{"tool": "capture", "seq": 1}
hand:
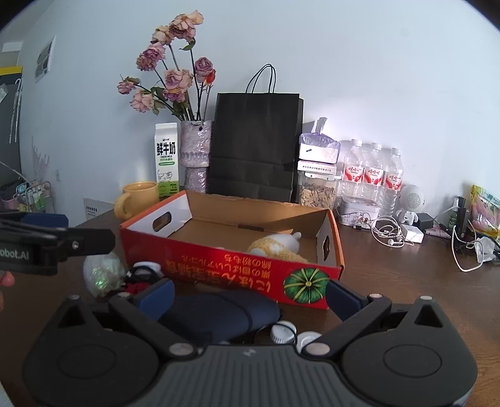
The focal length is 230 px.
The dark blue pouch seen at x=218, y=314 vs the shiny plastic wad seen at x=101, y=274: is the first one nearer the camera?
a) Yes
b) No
a
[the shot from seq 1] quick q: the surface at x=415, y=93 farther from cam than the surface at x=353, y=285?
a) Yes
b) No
a
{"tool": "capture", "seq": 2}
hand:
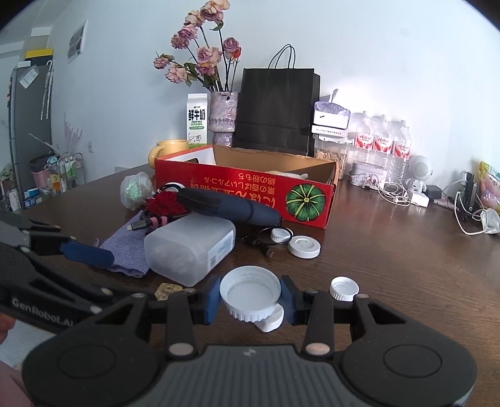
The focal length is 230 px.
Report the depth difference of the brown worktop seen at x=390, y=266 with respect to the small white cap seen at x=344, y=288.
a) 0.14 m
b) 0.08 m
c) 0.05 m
c
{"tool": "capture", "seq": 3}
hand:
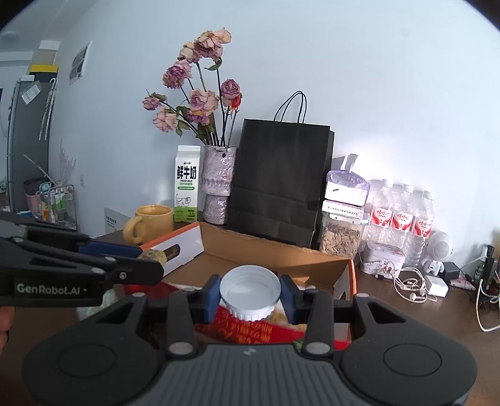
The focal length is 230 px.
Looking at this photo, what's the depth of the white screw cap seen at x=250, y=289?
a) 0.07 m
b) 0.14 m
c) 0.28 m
b
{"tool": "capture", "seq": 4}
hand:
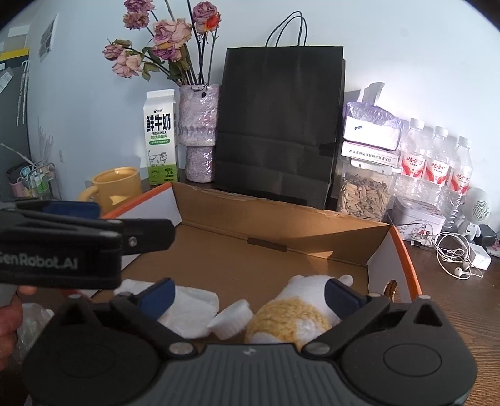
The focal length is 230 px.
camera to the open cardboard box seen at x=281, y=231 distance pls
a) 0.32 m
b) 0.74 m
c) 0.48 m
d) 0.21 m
a
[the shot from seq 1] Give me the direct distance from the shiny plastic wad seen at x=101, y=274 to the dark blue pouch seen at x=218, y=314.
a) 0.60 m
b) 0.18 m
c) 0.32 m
b
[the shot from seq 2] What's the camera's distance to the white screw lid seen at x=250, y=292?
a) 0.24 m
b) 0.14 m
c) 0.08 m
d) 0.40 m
b
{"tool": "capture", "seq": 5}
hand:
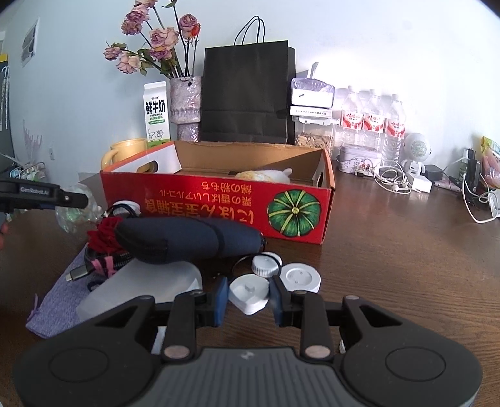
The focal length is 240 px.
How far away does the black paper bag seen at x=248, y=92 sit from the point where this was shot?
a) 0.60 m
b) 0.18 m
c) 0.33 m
a
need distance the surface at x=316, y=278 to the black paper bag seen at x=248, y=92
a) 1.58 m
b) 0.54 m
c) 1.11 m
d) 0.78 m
b
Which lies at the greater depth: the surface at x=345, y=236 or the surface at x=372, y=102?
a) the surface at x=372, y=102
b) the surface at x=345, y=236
a
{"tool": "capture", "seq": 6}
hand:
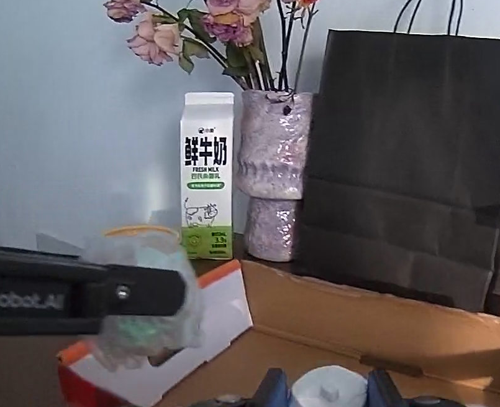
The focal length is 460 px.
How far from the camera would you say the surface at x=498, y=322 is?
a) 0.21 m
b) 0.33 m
b
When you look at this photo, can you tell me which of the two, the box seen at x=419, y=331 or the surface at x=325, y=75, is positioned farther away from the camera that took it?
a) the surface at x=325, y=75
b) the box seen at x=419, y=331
a
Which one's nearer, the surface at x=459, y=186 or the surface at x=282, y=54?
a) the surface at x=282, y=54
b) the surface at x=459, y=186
b
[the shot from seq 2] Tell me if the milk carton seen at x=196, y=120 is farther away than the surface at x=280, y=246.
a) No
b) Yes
b
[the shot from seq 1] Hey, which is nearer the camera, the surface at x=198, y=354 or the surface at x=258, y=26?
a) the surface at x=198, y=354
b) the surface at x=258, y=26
a
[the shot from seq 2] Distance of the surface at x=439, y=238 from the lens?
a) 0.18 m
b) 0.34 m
b
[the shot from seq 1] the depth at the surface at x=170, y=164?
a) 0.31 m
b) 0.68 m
b
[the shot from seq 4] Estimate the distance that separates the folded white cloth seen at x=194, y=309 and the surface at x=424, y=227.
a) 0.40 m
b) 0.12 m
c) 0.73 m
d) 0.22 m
a
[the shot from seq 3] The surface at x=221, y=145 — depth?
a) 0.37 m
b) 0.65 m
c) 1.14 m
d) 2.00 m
b
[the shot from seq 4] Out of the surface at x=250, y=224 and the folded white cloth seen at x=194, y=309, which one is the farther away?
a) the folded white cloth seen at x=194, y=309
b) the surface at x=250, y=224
b
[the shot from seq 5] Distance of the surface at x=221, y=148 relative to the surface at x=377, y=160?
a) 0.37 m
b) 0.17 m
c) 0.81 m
a
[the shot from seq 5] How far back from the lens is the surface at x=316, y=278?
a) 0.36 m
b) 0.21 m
b
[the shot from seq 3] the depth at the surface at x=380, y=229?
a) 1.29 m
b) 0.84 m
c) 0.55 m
c
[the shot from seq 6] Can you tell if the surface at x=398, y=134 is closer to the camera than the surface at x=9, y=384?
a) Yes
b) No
b
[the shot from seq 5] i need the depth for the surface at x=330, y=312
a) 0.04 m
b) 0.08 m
b
